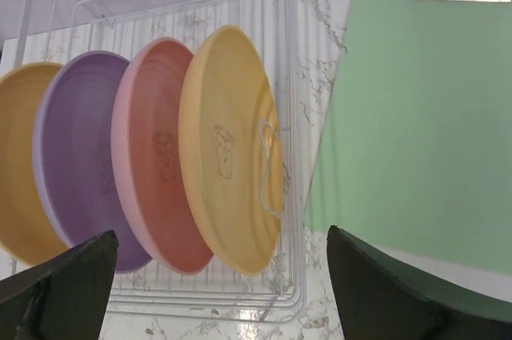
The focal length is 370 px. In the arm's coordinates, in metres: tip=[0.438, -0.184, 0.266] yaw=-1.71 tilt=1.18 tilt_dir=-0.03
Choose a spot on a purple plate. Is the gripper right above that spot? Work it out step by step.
Purple plate: pixel (72, 127)
Where the gripper would land: (286, 277)
Offset right in the image ≈ -0.153 m
Offset up in the image ≈ 0.116 m
Image right, in the arm's axes = (cos(yaw), sin(yaw)) = (cos(-1.71), sin(-1.71)) = (-0.139, -0.990)
Image up, in the arm's axes = (-sin(yaw), cos(yaw)) = (0.990, -0.139)
Move = offset right * image right + offset up * image up = -0.153 * (-0.139, -0.990) + 0.116 * (0.990, -0.139) = (0.136, 0.135) m
Goal = tip + move = (0.438, -0.184) + (0.136, 0.135) = (0.574, -0.049) m
Distance to move = sqrt(0.136^2 + 0.135^2) = 0.192 m
Lined up (within 0.02 m)? 0.192 >= 0.02, so no
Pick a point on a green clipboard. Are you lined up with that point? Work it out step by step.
Green clipboard: pixel (417, 166)
Where the gripper would land: (286, 277)
Offset right in the image ≈ 0.138 m
Offset up in the image ≈ 0.105 m
Image right, in the arm's axes = (cos(yaw), sin(yaw)) = (cos(-1.71), sin(-1.71)) = (-0.139, -0.990)
Image up, in the arm's axes = (-sin(yaw), cos(yaw)) = (0.990, -0.139)
Move = offset right * image right + offset up * image up = 0.138 * (-0.139, -0.990) + 0.105 * (0.990, -0.139) = (0.085, -0.151) m
Goal = tip + move = (0.438, -0.184) + (0.085, -0.151) = (0.523, -0.335) m
Distance to move = sqrt(0.085^2 + (-0.151)^2) = 0.173 m
Lined up (within 0.02 m)? 0.173 >= 0.02, so no
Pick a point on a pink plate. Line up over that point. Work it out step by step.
Pink plate: pixel (145, 154)
Where the gripper would land: (286, 277)
Offset right in the image ≈ -0.076 m
Offset up in the image ≈ 0.077 m
Image right, in the arm's axes = (cos(yaw), sin(yaw)) = (cos(-1.71), sin(-1.71)) = (-0.139, -0.990)
Image up, in the arm's axes = (-sin(yaw), cos(yaw)) = (0.990, -0.139)
Move = offset right * image right + offset up * image up = -0.076 * (-0.139, -0.990) + 0.077 * (0.990, -0.139) = (0.087, 0.065) m
Goal = tip + move = (0.438, -0.184) + (0.087, 0.065) = (0.525, -0.119) m
Distance to move = sqrt(0.087^2 + 0.065^2) = 0.109 m
Lined up before moving (within 0.02 m)? 0.109 >= 0.02, so no
